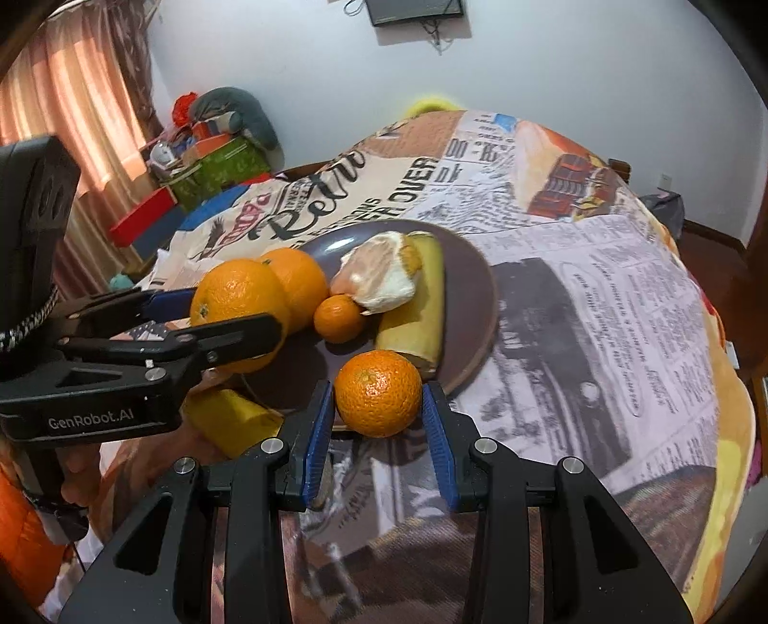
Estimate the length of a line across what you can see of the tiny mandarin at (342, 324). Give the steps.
Physical size ≈ 3.1 cm
Opposite edges: (321, 303), (355, 337)
Apparent size = √((355 − 321)² + (337 − 303)²) = 48 px
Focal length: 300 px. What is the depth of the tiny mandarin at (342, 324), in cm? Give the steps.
Depth = focal length × physical size / apparent size = 300 × 3.1 / 48 = 19.4 cm
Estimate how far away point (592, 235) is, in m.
0.227
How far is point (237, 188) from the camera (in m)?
0.960
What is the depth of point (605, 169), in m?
0.342
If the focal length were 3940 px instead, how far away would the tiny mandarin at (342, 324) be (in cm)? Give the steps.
Depth = focal length × physical size / apparent size = 3940 × 3.1 / 48 = 254.5 cm
